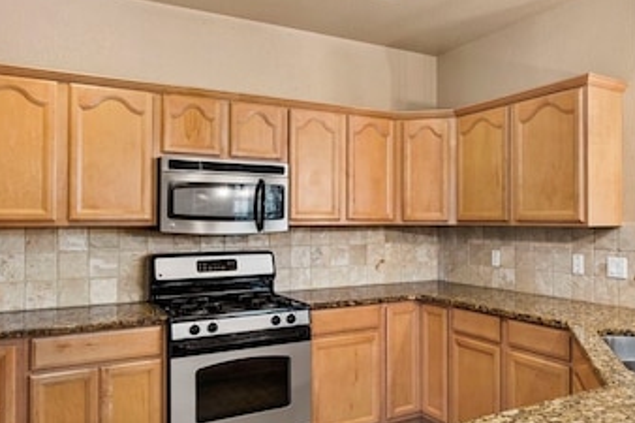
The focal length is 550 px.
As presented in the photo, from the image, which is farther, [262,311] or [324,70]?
[324,70]

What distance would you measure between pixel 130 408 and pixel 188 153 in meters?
1.37

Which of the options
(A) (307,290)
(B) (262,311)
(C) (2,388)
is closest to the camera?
(C) (2,388)

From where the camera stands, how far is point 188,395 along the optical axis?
278cm

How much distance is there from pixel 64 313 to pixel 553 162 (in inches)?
108

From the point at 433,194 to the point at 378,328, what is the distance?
3.24 ft

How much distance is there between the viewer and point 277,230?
3.36 meters

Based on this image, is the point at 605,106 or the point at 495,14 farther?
the point at 495,14

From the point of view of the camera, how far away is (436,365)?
3415 mm

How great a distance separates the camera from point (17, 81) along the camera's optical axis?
285 centimetres

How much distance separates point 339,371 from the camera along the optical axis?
325 cm

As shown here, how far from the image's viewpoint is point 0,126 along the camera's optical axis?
9.22 feet

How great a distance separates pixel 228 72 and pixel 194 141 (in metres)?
0.71

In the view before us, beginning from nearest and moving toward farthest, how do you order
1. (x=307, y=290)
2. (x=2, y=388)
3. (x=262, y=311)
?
(x=2, y=388) < (x=262, y=311) < (x=307, y=290)

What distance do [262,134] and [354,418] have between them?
71.0 inches

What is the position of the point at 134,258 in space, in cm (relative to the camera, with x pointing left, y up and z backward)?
(105, -28, -332)

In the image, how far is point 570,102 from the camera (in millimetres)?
2832

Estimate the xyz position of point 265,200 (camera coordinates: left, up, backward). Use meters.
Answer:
(0.29, 0.06, -3.29)

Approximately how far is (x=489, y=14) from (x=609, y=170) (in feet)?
4.26

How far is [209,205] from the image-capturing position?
124 inches

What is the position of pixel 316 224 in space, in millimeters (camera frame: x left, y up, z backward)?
(-7, -89, -3535)

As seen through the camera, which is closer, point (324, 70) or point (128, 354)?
point (128, 354)

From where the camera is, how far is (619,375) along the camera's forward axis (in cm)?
159
